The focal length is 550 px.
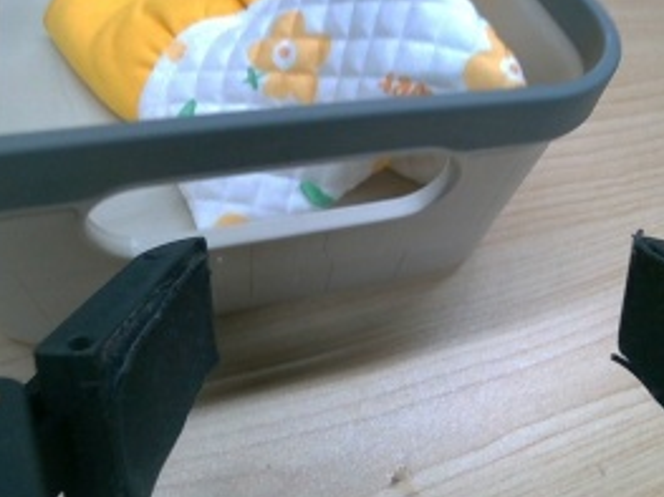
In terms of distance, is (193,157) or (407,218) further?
(407,218)

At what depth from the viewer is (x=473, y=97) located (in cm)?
11.6

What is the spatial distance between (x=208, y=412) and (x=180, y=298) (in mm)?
89

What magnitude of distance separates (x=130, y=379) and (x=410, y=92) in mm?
117

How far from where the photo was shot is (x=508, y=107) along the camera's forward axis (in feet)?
0.389

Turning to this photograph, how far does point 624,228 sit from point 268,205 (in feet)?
0.491

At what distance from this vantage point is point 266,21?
0.186m

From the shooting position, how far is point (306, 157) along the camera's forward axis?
0.373 ft

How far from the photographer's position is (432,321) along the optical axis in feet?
0.618

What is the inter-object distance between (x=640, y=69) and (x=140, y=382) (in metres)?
0.319

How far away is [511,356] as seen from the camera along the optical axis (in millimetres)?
184

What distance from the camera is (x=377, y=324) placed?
0.186 m

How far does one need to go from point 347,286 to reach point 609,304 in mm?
101

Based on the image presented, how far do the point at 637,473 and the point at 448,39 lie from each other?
144 mm

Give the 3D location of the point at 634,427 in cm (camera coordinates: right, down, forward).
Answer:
(9.9, 5.9, 17.4)

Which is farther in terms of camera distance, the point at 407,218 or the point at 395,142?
the point at 407,218

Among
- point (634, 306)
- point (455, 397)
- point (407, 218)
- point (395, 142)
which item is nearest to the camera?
point (634, 306)

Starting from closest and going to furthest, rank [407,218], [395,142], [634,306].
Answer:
1. [634,306]
2. [395,142]
3. [407,218]

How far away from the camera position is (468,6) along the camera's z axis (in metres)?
0.154

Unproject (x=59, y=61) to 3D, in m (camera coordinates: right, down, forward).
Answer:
(-0.115, -0.079, 0.235)

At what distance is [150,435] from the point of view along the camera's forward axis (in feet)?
0.248

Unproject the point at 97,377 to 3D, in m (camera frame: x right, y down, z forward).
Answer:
(-0.027, 0.015, 0.065)

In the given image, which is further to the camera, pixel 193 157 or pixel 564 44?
pixel 564 44
